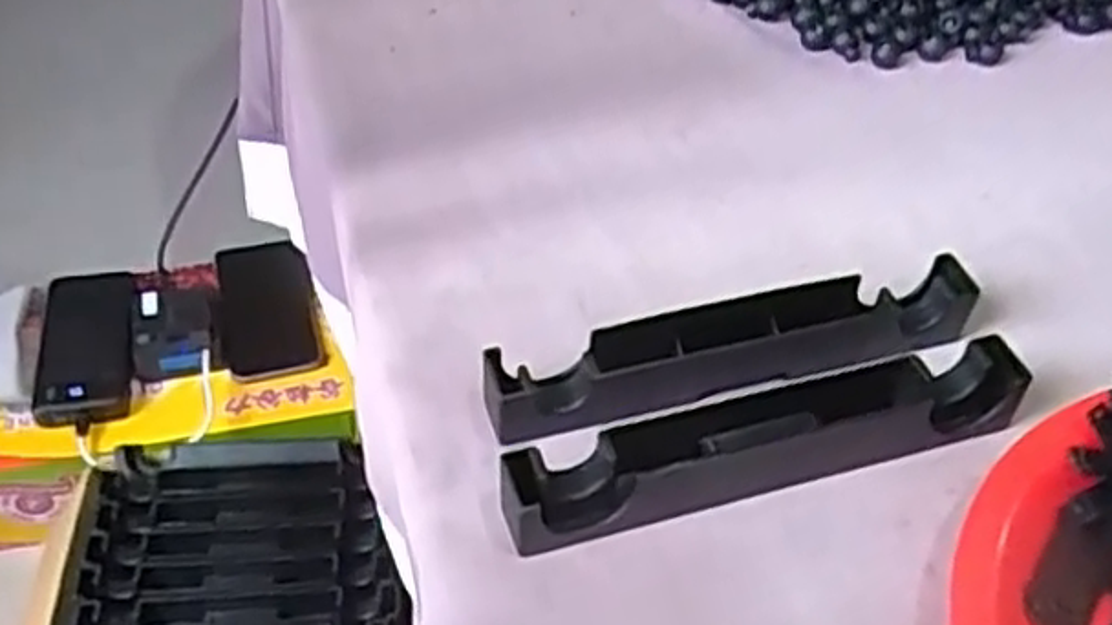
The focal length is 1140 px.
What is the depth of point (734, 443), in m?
0.396
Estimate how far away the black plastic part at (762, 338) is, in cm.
44.0
